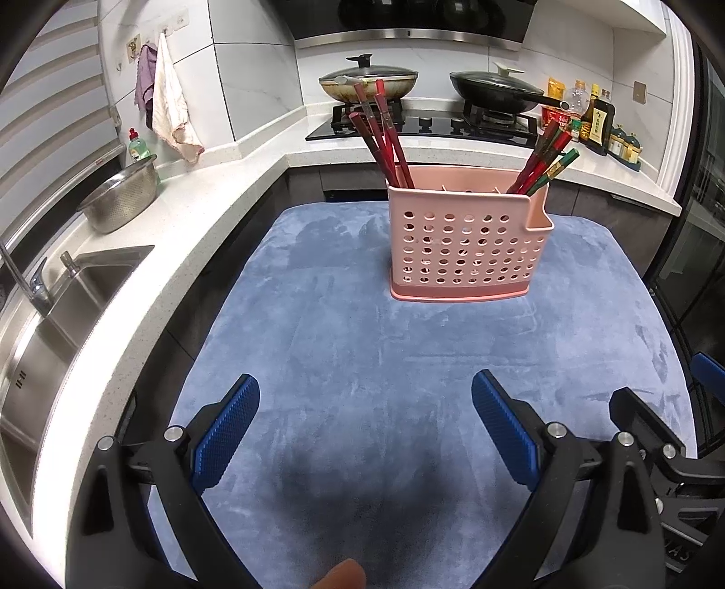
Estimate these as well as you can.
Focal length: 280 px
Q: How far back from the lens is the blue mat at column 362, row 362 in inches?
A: Approx. 11.1 inches.
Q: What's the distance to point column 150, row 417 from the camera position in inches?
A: Approx. 10.4 inches.
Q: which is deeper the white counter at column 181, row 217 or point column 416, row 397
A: The white counter at column 181, row 217.
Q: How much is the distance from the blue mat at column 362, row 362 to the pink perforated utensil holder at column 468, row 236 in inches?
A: Approx. 6.5 inches.
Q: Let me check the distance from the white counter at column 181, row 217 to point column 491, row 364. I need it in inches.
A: Approx. 22.1 inches.
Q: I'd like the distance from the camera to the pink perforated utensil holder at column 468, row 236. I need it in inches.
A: Approx. 10.1 inches.
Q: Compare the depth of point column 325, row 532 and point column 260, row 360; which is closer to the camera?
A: Point column 325, row 532.
